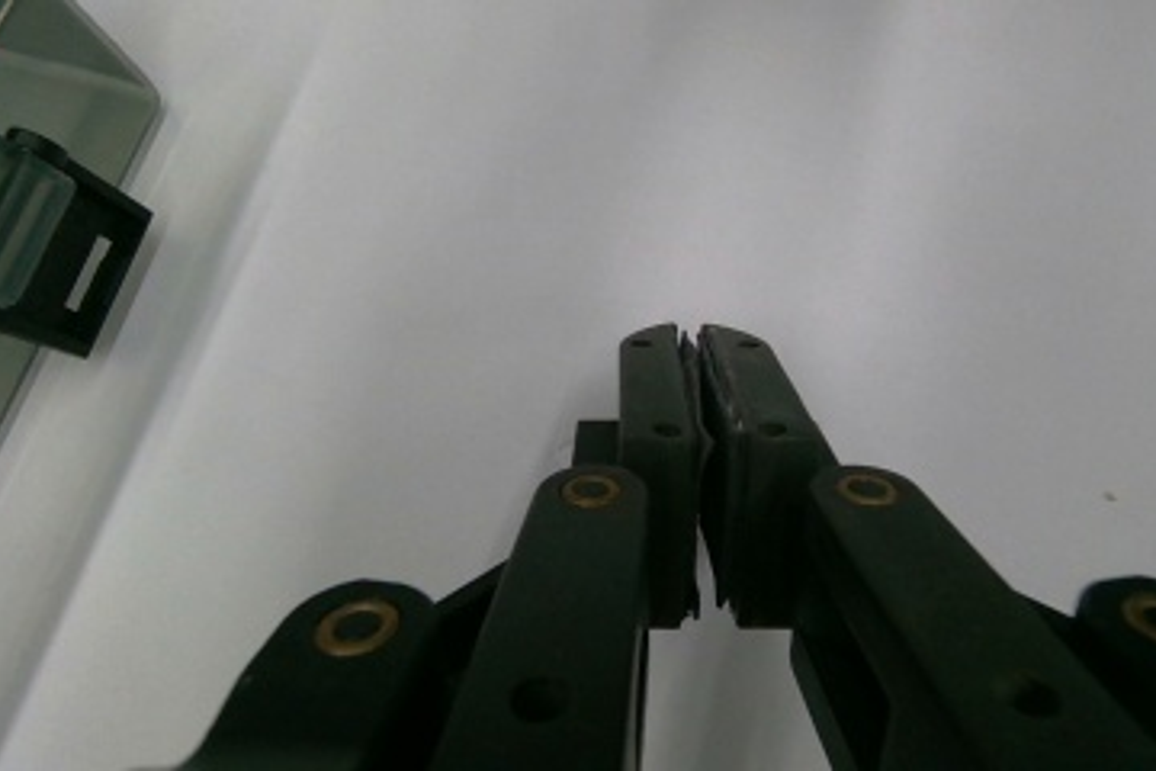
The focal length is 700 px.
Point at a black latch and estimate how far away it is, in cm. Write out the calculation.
Location: (52, 226)
Opposite edges: (3, 328), (63, 148)
Span in the image = sqrt((63 - 3)**2 + (328 - 148)**2) = 190 px
Real span ~ 2.7 cm
Depth = focal length * real span / span in the image = 700 * 2.7 / 190 = 9.9 cm
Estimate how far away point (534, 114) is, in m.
0.131
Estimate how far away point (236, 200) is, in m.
0.125
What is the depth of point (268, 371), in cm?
11.8
